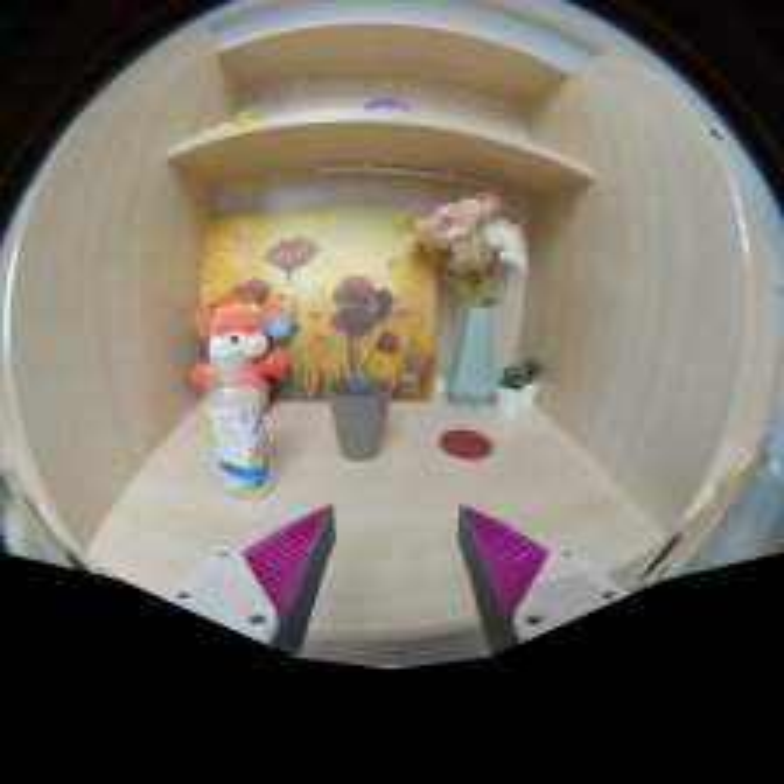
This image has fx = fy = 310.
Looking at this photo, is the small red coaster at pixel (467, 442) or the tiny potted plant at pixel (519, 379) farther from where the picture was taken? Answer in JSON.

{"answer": "tiny potted plant"}

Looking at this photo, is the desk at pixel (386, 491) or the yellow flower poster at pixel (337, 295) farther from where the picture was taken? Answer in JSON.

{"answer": "yellow flower poster"}

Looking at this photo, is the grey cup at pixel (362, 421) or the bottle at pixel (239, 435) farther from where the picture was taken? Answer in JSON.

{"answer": "grey cup"}

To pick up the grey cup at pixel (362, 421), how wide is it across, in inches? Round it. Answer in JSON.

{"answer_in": 3}

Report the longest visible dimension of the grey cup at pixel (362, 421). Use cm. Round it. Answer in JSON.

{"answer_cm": 12}

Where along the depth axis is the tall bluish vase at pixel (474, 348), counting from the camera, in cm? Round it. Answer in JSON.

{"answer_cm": 56}

